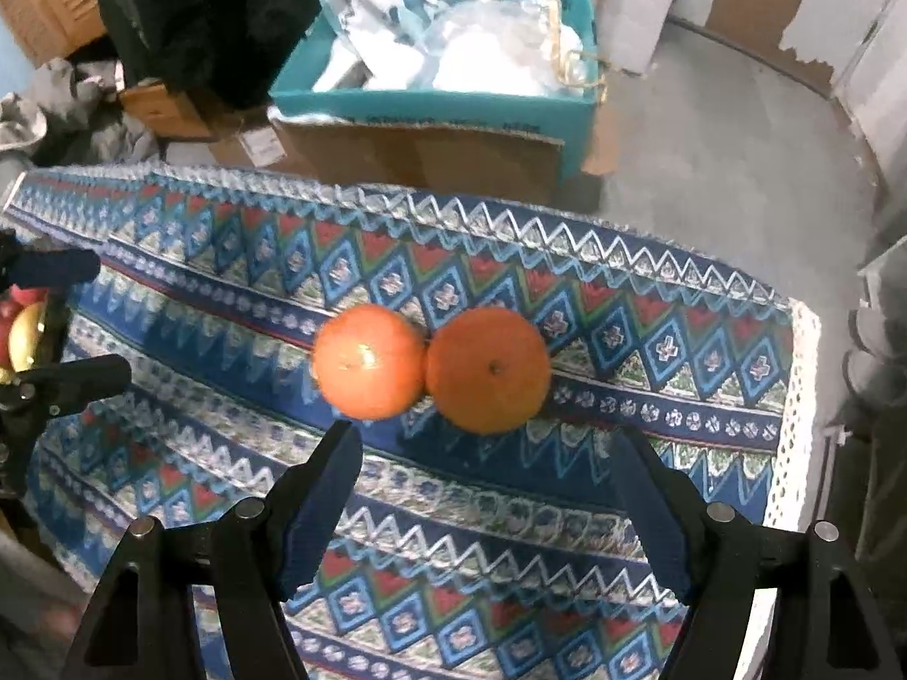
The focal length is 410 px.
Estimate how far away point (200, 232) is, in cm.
26.9
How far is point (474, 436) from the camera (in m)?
0.238
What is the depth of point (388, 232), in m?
0.256
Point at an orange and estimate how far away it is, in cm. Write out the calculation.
Position in the image: (487, 366)
Edges: (487, 307), (487, 434)
Size in the image = 434 − 307 = 127 px
True size ≈ 6.5 cm
Depth = focal length × true size / size in the image = 410 × 6.5 / 127 = 21.0 cm
